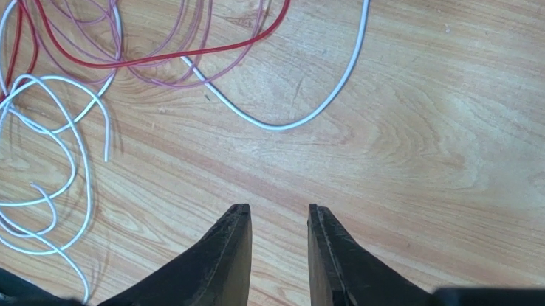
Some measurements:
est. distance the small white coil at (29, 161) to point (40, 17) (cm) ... 8.6
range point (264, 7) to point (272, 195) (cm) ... 9.0
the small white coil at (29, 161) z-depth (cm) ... 28.7
